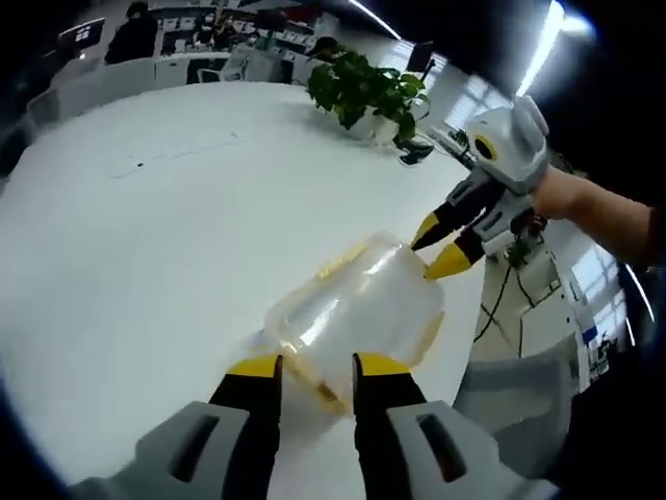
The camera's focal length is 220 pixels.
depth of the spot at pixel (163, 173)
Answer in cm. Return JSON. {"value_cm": 27}
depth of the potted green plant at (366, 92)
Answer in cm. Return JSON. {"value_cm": 47}
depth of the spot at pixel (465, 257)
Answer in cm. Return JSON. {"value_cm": 18}
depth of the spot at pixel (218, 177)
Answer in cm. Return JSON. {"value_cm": 31}
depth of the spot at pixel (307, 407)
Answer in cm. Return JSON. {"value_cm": 16}
